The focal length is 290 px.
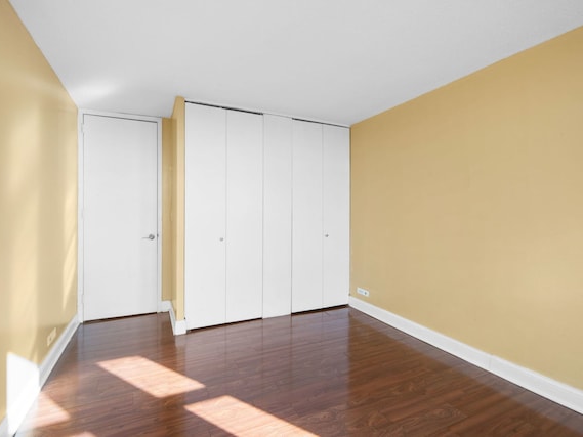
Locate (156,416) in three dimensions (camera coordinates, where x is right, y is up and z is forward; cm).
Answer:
(-88, -128, 189)

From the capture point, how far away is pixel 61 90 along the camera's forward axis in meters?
2.81

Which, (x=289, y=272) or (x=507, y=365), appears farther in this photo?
(x=289, y=272)

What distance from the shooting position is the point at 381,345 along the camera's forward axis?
9.71ft

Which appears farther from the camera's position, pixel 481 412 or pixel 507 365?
pixel 507 365

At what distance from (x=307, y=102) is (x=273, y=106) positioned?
426mm

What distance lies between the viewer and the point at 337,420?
1.88 metres

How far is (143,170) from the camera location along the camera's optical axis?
379cm

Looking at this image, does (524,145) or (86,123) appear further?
(86,123)

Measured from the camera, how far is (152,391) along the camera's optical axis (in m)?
2.14

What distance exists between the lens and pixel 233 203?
349 cm

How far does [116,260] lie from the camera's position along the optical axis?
367 centimetres

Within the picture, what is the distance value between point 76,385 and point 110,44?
258 centimetres

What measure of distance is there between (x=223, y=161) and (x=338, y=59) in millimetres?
1669

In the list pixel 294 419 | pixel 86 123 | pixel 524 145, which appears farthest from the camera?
pixel 86 123

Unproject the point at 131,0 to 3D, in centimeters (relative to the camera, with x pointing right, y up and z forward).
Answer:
(-94, 129, 172)

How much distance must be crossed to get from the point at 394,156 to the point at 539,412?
2.59 metres

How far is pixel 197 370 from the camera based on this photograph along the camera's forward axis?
96.0 inches

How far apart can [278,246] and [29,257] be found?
241cm

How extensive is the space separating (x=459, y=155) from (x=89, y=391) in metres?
3.65

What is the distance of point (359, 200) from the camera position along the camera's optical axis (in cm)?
410

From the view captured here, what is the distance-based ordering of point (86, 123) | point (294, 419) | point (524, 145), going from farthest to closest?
point (86, 123)
point (524, 145)
point (294, 419)

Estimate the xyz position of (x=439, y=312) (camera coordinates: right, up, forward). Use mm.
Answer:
(1479, -946, 2961)
